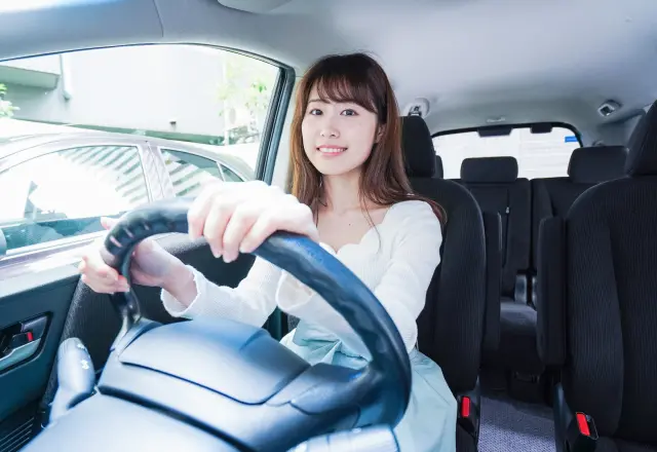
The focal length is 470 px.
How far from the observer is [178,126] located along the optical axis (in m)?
1.72

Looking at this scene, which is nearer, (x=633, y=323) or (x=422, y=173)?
(x=633, y=323)

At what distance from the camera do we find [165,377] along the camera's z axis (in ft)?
1.44

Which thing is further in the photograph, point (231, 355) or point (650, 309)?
point (650, 309)

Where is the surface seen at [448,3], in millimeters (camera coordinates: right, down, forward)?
(451, -838, 1774)

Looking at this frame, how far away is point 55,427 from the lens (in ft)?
1.38

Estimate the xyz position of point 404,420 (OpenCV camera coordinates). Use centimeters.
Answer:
(14, 36, 88)

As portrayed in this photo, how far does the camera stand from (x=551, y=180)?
3.04 meters

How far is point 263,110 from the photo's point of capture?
6.66 feet

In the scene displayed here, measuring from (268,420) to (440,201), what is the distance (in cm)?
103

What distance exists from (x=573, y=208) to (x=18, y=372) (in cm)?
139

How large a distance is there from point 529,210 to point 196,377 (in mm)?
2945

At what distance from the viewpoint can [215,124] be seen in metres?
1.83

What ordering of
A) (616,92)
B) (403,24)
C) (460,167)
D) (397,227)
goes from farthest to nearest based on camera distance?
(460,167), (616,92), (403,24), (397,227)

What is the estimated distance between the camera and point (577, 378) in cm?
113

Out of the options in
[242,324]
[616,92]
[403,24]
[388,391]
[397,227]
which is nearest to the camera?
[388,391]

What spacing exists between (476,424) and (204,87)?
1363 millimetres

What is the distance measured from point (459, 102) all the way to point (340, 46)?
5.04 feet

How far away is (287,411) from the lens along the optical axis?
0.41m

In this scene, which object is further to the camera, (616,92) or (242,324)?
(616,92)

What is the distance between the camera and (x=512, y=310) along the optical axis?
2492 mm

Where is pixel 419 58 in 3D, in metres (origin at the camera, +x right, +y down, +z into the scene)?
(0.45, -0.82, 2.31)

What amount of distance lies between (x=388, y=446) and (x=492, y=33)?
2.10 metres
